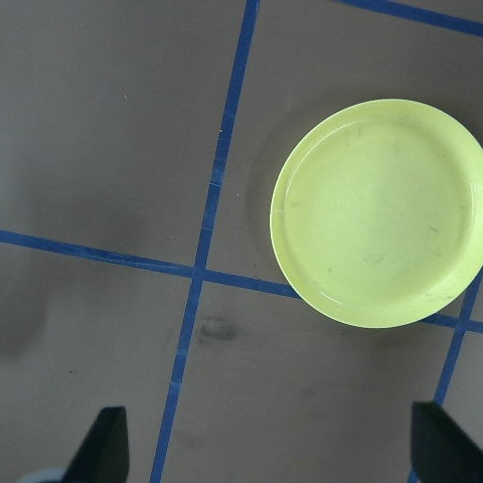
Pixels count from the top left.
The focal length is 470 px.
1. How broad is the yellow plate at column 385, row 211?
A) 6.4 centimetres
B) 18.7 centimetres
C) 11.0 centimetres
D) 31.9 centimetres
B) 18.7 centimetres
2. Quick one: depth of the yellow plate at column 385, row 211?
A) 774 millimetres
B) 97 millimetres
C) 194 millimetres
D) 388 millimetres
D) 388 millimetres
